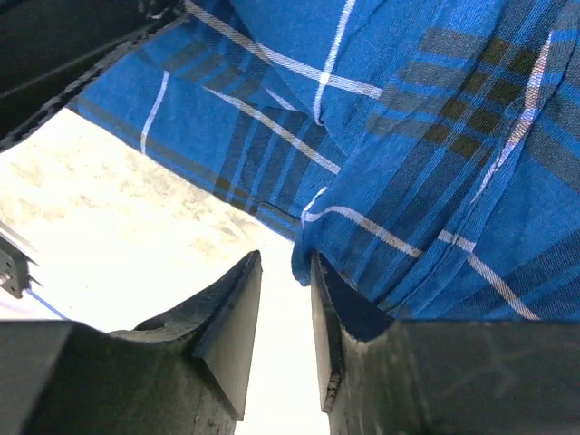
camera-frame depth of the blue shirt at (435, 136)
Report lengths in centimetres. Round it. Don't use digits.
twelve centimetres
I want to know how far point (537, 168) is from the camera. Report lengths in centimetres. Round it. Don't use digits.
eleven centimetres
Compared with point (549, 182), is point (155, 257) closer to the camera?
no
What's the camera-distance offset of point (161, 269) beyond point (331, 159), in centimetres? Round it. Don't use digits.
eleven centimetres
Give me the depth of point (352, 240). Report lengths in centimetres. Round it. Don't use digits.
fifteen centimetres
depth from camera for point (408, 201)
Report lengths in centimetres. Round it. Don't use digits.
thirteen centimetres
